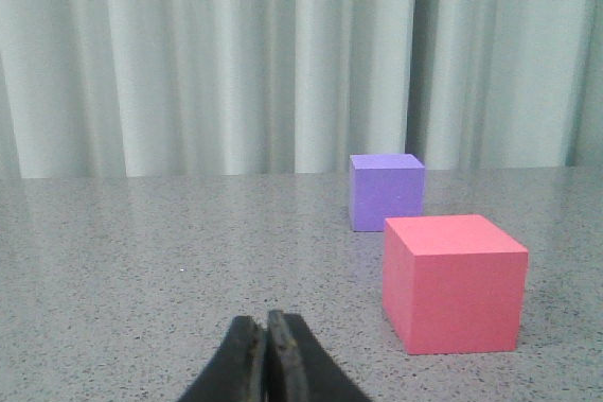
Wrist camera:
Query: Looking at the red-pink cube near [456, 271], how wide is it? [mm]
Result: 82 millimetres
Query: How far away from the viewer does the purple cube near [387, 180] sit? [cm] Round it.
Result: 46 centimetres
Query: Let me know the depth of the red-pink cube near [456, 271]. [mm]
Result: 272 millimetres
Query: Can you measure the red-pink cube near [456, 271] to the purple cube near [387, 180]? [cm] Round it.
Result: 20 centimetres
